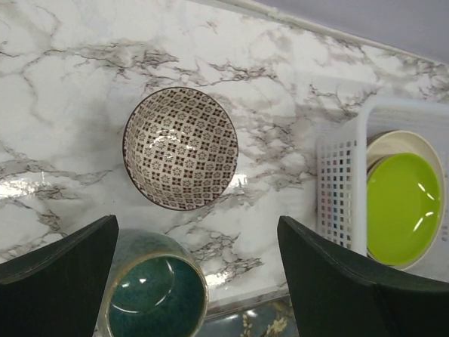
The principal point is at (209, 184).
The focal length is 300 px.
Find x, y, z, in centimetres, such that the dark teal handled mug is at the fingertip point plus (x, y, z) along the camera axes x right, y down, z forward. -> (-5.3, 10.9, 17.1)
